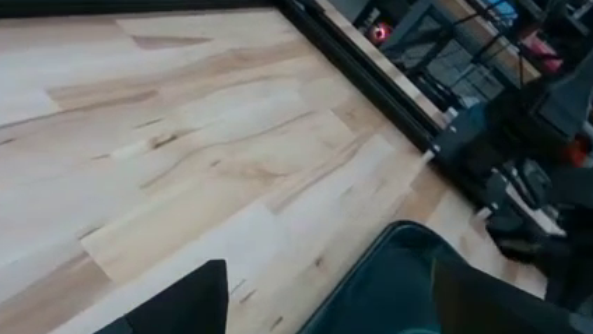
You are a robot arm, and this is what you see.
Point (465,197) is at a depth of 61.7 centimeters.
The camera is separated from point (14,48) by 33.4 centimeters.
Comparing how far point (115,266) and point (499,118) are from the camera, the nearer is point (115,266).
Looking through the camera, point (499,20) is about 188.7 centimeters away.
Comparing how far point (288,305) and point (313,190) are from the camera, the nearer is point (288,305).
